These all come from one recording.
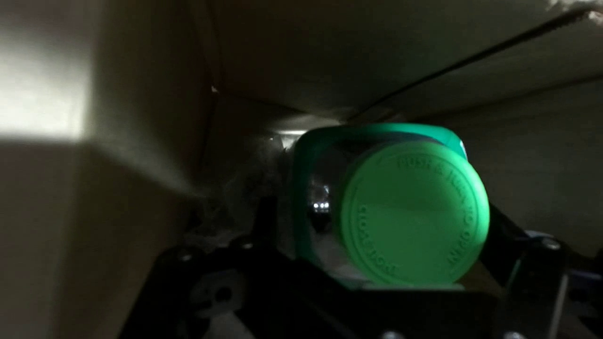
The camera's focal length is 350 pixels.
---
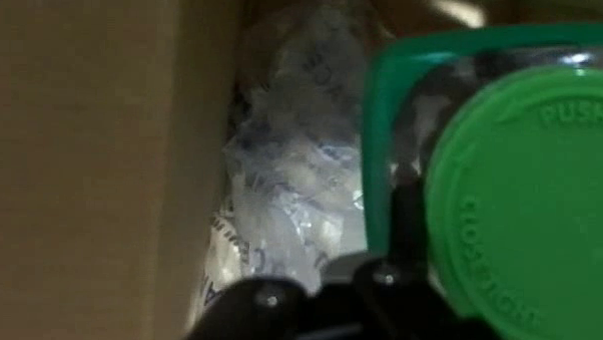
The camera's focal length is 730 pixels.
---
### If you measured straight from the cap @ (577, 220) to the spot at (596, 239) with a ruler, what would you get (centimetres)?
They're about 0.5 centimetres apart.

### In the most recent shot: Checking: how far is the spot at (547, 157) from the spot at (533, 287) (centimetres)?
Estimated: 2.5 centimetres.

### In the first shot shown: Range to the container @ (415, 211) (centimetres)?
12.6 centimetres or so.

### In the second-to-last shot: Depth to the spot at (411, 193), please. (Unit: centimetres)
The spot at (411, 193) sits about 12.6 centimetres away.

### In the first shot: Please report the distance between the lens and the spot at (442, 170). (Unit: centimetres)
The spot at (442, 170) sits about 12.7 centimetres away.

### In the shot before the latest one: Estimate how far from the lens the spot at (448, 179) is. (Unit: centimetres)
Roughly 12.7 centimetres.

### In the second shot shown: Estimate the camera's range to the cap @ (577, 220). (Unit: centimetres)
The camera is 13.3 centimetres from the cap @ (577, 220).

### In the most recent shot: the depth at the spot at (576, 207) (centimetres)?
Maybe 13.2 centimetres.

